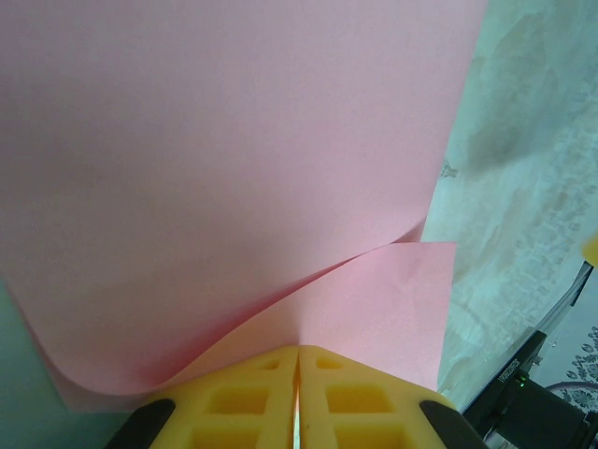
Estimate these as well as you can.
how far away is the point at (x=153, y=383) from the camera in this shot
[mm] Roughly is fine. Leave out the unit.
66
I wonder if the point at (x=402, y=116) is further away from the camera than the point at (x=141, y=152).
yes
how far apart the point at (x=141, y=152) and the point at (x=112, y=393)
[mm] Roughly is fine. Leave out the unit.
41
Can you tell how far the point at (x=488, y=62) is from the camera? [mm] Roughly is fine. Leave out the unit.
99
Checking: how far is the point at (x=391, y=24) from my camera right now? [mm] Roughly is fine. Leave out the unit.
68
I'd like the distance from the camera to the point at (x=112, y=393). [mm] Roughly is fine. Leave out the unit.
61
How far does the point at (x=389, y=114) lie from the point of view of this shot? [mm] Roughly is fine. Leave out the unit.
79
